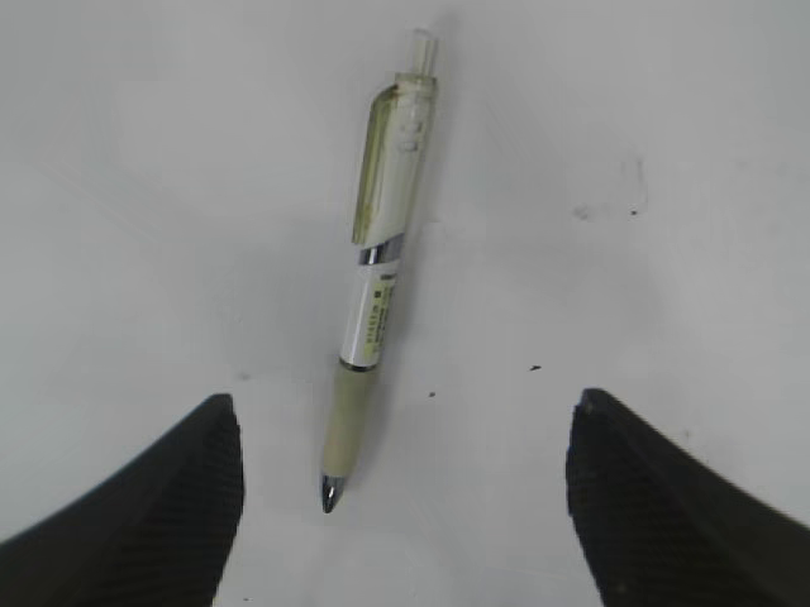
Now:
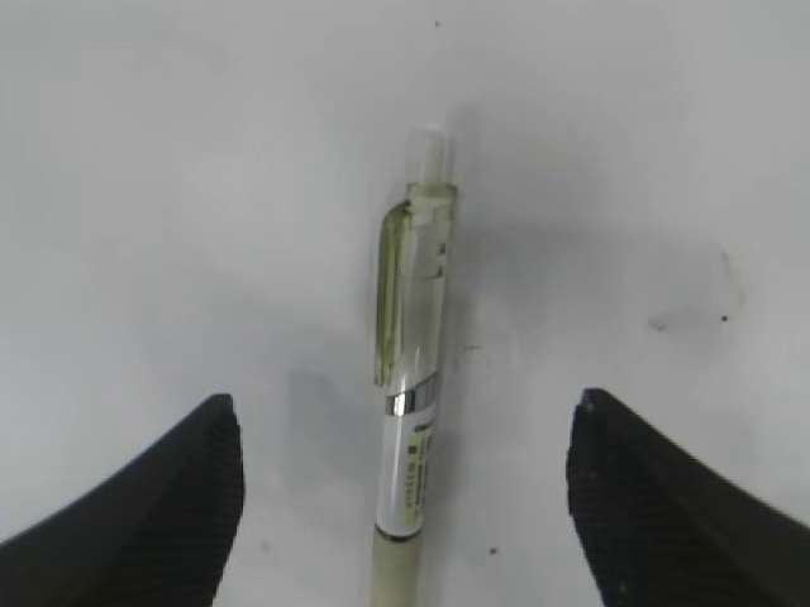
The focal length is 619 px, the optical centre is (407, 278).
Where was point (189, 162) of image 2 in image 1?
[215, 33]
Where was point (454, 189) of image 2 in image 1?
[434, 80]
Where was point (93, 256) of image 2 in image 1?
[123, 106]
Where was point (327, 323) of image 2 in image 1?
[317, 186]
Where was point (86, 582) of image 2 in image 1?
on the gripper
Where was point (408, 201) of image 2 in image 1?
[395, 85]
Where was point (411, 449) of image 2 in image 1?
[377, 294]
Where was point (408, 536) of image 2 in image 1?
[366, 367]
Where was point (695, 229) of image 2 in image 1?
[618, 137]
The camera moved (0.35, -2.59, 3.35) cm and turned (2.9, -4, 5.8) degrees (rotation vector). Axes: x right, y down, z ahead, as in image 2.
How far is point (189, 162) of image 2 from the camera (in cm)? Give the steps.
Match in image 1: (215, 33)
Lens distortion: small
Corrected for the turn = (215, 33) rotated by (-2.9, 4, -5.8) degrees = (243, 91)
Disparity in y = 91 − 162 = -71 px
Pixels from centre = 91 − 278 = -187 px
Depth = (focal length × move down − pixels from centre × move ahead) / disparity = (619 × (-2.59) − (-187) × 3.35) / (-71) = (-1603.21 − (-626.45)) / (-71) = -976.76 / (-71) = 13.8 cm
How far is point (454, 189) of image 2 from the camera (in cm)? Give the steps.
Match in image 1: (434, 80)
Lens distortion: small
Corrected for the turn = (434, 80) rotated by (-2.9, 4, -5.8) degrees = (458, 109)
Disparity in y = 109 − 189 = -80 px
Pixels from centre = 109 − 278 = -169 px
Depth = (focal length × move down − pixels from centre × move ahead) / disparity = (619 × (-2.59) − (-169) × 3.35) / (-80) = (-1603.21 − (-566.15)) / (-80) = -1037.06 / (-80) = 13.0 cm
